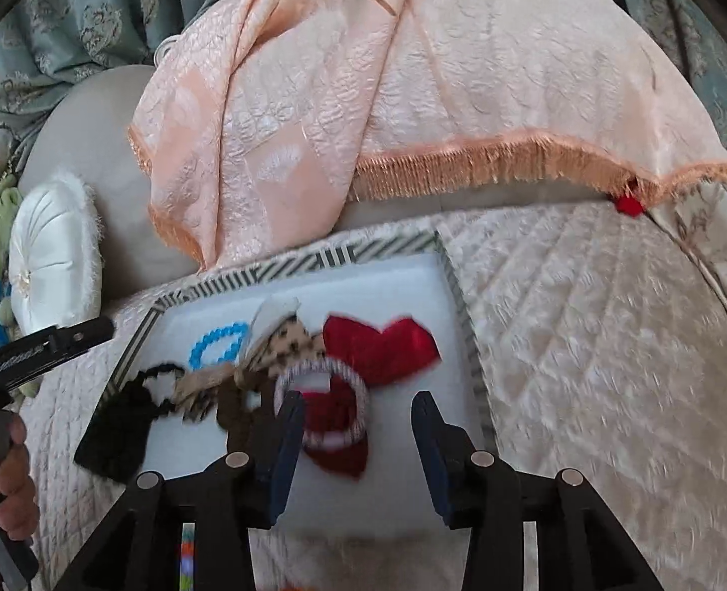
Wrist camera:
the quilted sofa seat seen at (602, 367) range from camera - 16 centimeters
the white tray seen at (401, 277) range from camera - 28 centimeters
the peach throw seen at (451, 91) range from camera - 26 centimeters
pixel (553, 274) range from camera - 23 centimeters
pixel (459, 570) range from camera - 10 centimeters
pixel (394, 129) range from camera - 29 centimeters
